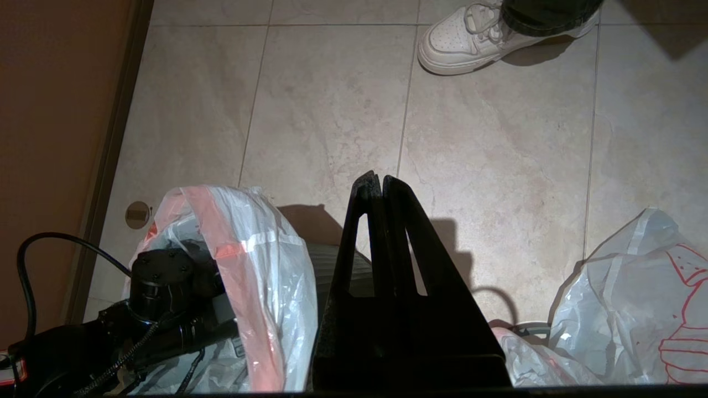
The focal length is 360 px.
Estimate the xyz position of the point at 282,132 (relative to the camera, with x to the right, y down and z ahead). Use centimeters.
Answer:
(-14.2, -13.2, 68.3)

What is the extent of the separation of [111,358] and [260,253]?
0.445 feet

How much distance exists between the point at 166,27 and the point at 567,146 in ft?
2.76

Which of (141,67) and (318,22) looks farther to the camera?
(141,67)

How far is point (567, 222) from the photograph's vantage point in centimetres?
55.5

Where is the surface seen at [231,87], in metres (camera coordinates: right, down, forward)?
(-0.254, -0.232, 0.721)

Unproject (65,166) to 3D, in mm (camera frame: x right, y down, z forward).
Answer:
(-564, -68, 681)

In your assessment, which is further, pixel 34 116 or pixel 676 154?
pixel 34 116

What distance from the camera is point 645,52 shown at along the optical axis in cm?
55.4

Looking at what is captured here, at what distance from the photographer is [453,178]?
1.974 ft

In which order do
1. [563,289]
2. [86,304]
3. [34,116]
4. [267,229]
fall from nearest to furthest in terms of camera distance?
[267,229] < [563,289] < [34,116] < [86,304]

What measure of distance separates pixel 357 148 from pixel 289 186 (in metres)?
0.15

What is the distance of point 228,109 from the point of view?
2.355ft

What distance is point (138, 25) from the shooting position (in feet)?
2.55

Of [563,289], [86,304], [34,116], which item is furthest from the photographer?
[86,304]

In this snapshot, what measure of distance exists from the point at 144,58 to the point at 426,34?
0.63 metres

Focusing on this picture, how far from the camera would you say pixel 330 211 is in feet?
2.12

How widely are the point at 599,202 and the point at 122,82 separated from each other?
0.95 m

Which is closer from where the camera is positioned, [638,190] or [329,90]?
[638,190]

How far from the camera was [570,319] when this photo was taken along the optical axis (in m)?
0.51

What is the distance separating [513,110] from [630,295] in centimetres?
31.8

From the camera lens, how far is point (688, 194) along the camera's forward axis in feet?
1.71

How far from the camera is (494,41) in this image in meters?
0.54
